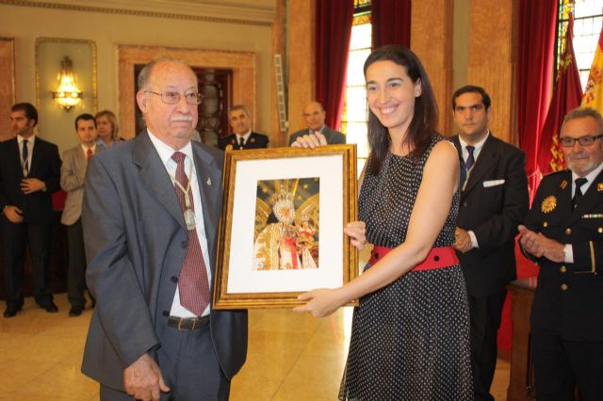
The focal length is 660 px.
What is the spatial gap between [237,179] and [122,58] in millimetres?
9189

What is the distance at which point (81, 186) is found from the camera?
6293mm

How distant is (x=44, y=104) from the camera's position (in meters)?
10.2

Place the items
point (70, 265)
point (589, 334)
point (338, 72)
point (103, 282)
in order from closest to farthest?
point (103, 282) → point (589, 334) → point (70, 265) → point (338, 72)

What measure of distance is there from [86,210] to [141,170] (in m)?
0.21

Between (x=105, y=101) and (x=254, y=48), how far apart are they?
2831 millimetres

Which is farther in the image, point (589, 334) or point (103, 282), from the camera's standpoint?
point (589, 334)

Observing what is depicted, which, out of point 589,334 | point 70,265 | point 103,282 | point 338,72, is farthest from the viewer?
point 338,72

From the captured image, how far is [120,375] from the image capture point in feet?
6.66

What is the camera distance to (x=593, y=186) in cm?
293

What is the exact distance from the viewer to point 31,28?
1003 centimetres

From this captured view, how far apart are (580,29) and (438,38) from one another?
1.80 m

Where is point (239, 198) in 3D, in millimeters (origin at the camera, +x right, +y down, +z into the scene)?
(-204, -8, 2170)

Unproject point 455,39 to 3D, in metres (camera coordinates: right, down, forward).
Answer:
(1.90, -2.00, 8.12)

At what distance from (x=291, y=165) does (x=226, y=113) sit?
9.97 meters

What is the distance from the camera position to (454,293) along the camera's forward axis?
84.4 inches

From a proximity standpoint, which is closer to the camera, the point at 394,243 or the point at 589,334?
the point at 394,243

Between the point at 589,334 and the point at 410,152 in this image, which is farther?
the point at 589,334

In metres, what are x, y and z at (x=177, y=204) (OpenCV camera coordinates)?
(-0.39, 0.01, 2.06)

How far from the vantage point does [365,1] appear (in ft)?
33.2

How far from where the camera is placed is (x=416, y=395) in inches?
82.6

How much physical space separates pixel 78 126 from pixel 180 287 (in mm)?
4782

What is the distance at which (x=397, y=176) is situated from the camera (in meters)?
2.13
